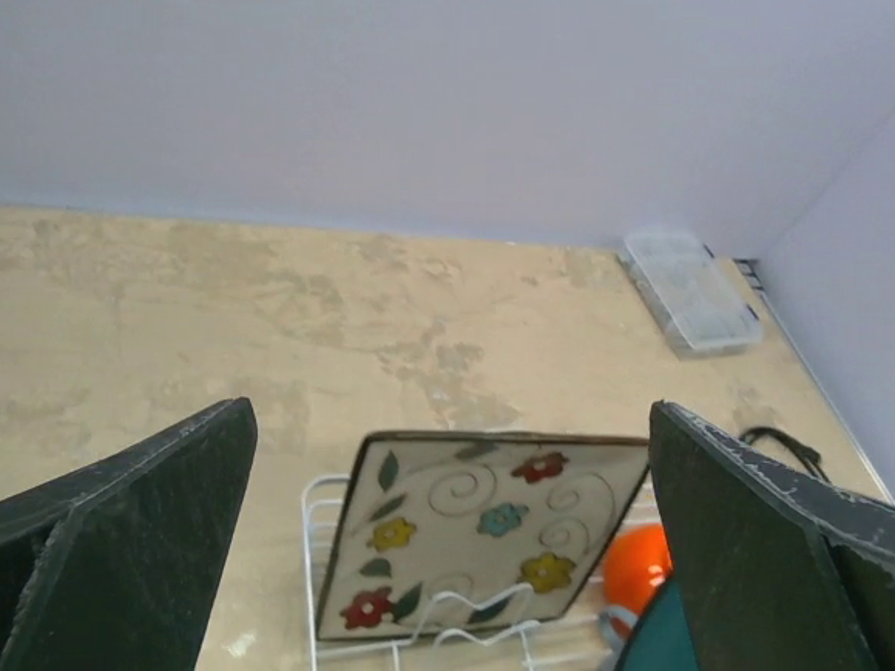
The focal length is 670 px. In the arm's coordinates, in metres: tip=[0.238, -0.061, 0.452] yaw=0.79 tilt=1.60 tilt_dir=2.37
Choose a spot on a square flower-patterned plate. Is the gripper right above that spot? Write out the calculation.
Square flower-patterned plate: at (480, 509)
Spot straight below the gripper: below the picture
Error right in the picture: about 0.112 m
Error up in the picture: about 0.134 m
Picture right, in the arm's axes = (cos(yaw), sin(yaw)) = (cos(0.79), sin(0.79)) = (0.704, 0.710)
Picture up, in the arm's axes = (-sin(yaw), cos(yaw)) = (-0.710, 0.704)
Move = error right * picture right + error up * picture up = 0.112 * (0.704, 0.710) + 0.134 * (-0.710, 0.704) = (-0.016, 0.174) m
New position = tip + move = (0.238, -0.061) + (-0.016, 0.174) = (0.222, 0.113) m
Length of the move = sqrt((-0.016)^2 + 0.174^2) = 0.175 m
Lined up (within 0.02 m)? 0.175 >= 0.02, so no
